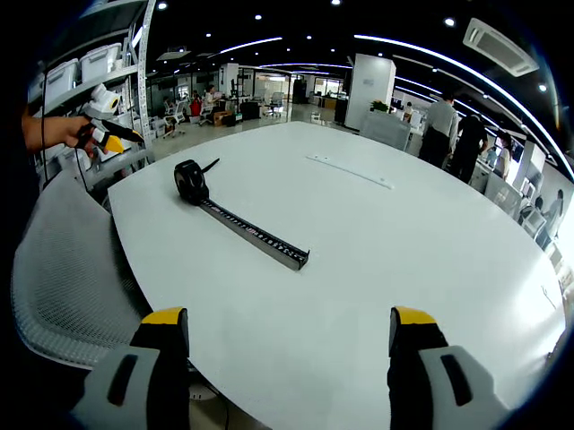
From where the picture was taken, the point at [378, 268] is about 27.9 centimetres away.
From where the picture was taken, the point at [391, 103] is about 464.9 centimetres away.
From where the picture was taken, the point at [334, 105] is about 517.7 centimetres away.
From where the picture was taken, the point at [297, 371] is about 15.8 centimetres away.
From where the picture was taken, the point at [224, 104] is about 409.3 centimetres away.
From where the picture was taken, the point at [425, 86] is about 385.2 centimetres away.
